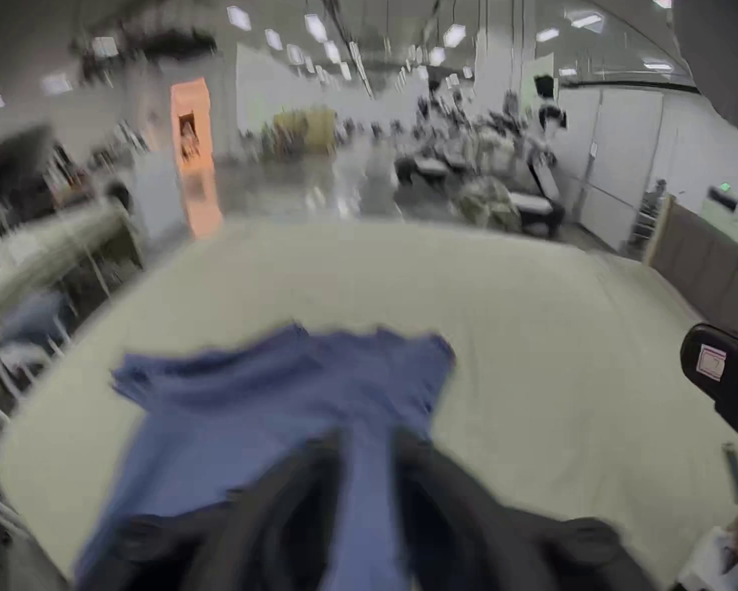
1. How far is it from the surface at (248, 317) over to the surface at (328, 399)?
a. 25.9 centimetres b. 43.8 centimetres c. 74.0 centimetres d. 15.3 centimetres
a
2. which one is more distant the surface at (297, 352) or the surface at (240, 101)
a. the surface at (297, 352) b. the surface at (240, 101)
b
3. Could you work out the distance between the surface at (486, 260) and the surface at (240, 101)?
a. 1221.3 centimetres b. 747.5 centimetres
b
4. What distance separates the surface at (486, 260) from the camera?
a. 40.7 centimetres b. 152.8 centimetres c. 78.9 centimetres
c
